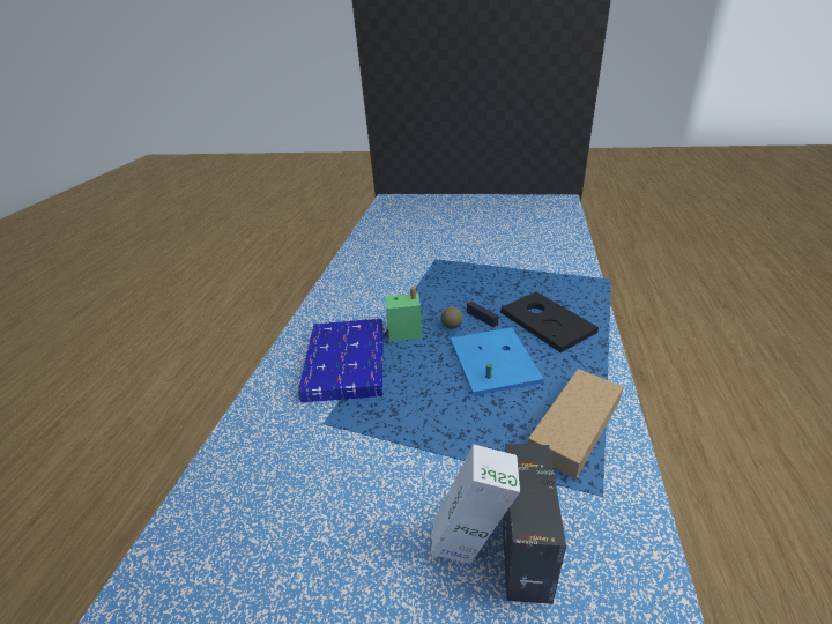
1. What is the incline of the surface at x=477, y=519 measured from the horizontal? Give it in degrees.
90°
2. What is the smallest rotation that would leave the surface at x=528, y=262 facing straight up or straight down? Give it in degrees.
0°
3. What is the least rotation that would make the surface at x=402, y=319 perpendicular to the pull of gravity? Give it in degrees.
90°
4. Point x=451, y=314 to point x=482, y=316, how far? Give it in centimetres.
7.1cm
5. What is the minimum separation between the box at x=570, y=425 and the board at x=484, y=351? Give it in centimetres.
4.3cm
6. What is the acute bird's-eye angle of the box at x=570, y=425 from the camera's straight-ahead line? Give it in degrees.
41°
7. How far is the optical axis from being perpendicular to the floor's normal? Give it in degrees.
34°
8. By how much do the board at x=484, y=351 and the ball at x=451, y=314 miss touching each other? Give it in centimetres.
2.5cm
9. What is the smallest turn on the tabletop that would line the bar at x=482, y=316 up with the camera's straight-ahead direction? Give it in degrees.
37°
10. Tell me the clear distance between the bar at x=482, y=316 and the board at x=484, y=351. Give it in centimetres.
1.9cm
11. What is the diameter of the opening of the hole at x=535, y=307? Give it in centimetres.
3.5cm
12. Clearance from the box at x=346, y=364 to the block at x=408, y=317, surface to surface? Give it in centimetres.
1.2cm
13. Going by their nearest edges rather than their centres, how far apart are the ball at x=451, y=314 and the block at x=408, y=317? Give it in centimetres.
3.9cm
